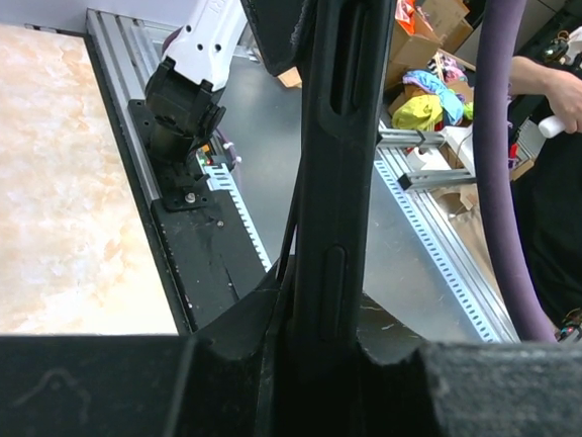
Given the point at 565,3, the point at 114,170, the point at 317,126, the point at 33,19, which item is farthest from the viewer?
the point at 565,3

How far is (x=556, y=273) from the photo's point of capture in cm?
93.1

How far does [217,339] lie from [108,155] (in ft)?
1.70

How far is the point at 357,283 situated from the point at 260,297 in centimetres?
4.1

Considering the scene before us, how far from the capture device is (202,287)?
0.48 meters

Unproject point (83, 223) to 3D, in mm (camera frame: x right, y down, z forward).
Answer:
(-238, 5, 459)

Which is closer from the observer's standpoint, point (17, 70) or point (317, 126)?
point (317, 126)

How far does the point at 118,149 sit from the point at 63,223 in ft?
0.46

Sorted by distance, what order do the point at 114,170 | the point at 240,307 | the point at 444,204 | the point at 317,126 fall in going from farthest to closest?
the point at 444,204 → the point at 114,170 → the point at 240,307 → the point at 317,126

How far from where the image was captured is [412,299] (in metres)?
0.64

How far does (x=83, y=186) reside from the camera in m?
0.49

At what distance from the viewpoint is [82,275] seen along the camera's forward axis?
1.398ft

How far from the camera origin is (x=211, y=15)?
416 millimetres

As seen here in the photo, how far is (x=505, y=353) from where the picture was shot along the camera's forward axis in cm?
3.2

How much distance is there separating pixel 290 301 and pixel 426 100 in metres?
2.62

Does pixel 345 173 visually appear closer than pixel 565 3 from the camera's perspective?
Yes

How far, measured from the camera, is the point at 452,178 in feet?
2.90

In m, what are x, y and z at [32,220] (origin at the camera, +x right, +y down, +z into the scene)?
(-0.279, 0.002, 0.435)

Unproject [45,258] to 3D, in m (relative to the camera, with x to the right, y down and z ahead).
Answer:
(-0.255, 0.042, 0.419)

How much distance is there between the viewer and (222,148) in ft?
2.06

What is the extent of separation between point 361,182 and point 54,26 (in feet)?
2.51

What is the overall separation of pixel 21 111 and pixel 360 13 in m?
0.57

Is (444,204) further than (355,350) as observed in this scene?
Yes
